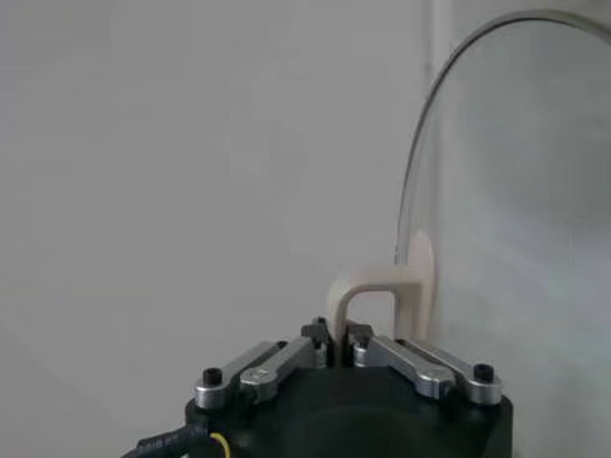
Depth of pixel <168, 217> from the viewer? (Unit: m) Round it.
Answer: 0.48 meters
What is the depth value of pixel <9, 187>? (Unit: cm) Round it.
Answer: 46 centimeters
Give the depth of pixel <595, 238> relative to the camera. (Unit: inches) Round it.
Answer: 9 inches
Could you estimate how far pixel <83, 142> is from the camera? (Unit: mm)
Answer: 456 millimeters
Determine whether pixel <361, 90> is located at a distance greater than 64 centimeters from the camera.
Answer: nope
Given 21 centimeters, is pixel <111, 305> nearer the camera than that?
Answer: nope
